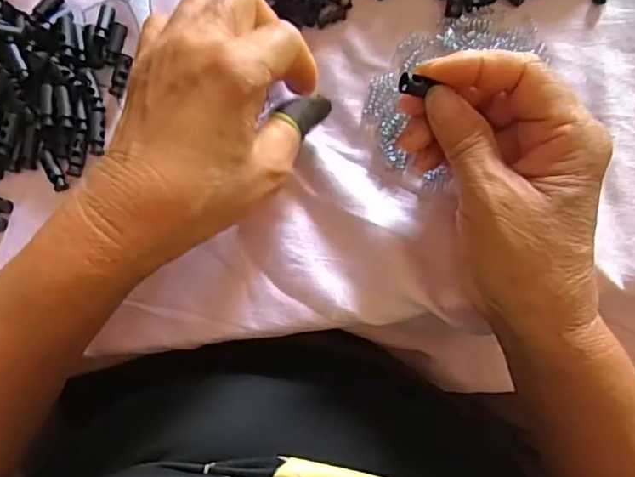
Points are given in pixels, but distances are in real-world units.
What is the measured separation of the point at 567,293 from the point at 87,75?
0.945 feet

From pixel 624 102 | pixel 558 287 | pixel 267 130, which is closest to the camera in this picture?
pixel 558 287

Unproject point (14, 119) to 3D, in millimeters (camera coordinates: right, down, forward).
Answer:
(-176, -68, 329)

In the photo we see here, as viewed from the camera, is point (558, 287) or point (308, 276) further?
point (308, 276)

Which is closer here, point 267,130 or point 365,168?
point 267,130

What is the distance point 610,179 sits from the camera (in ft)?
0.972

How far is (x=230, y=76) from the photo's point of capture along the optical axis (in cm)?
23.8

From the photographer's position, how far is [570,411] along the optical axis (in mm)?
252

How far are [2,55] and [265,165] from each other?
0.192 metres

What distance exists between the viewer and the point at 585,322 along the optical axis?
0.788 ft

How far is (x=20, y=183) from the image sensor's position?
13.27 inches

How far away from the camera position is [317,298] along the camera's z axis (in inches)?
11.88

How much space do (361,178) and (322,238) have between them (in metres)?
0.039

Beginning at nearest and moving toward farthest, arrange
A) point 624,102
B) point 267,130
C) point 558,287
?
point 558,287 < point 267,130 < point 624,102

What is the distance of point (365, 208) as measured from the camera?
301 mm

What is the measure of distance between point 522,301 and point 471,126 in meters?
0.080

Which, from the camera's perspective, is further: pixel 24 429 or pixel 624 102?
pixel 624 102

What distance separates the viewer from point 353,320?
299mm

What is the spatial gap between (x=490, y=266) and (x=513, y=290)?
0.014 m

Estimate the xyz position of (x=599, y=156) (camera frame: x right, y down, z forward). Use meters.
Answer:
(0.116, -0.033, 0.234)

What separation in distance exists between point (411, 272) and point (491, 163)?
0.074 m

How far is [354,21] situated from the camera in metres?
0.327

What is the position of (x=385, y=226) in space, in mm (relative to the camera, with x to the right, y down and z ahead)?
(36, -6, 298)
